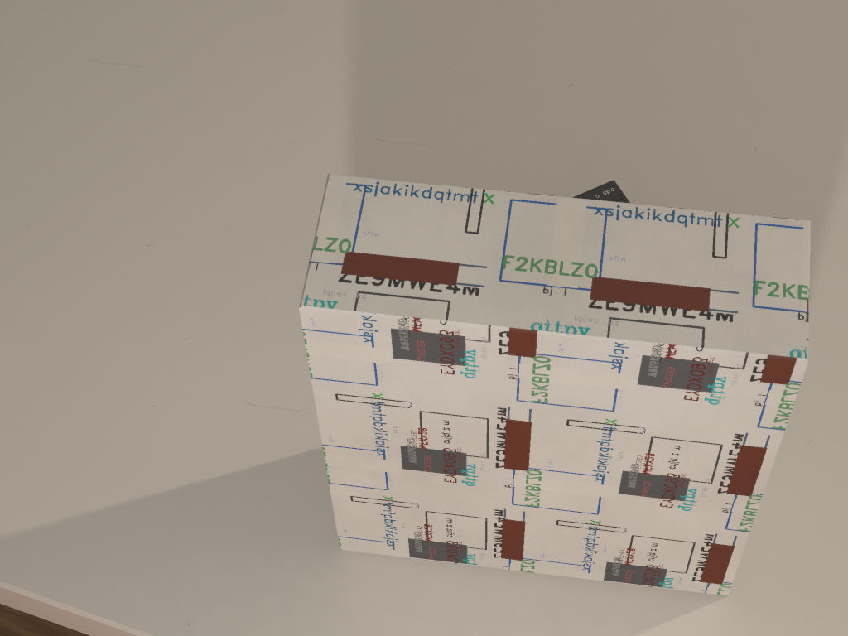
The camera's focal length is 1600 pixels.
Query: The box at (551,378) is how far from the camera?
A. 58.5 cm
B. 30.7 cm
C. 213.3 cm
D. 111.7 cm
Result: A.
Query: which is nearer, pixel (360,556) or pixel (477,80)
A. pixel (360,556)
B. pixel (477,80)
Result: A.
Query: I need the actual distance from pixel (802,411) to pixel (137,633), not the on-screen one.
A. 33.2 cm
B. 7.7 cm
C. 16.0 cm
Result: A.
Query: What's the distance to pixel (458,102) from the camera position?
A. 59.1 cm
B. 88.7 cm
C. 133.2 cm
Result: B.
